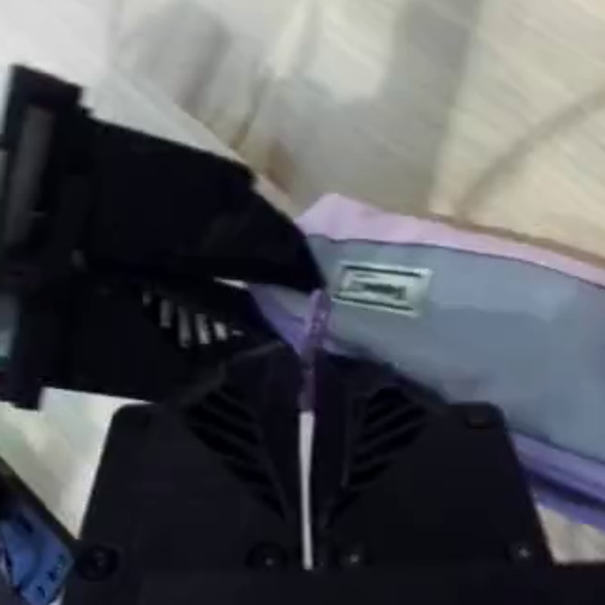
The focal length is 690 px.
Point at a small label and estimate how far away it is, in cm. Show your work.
Position in the image: (382, 286)
Edges: (339, 278), (424, 293)
Span in the image = √((424 − 339)² + (293 − 278)²) = 86 px
Physical span ≈ 3.4 cm
Depth = focal length × physical span / span in the image = 690 × 3.4 / 86 = 27.3 cm
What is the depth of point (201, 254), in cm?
22.8
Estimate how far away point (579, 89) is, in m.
0.269
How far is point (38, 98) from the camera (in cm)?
19.2
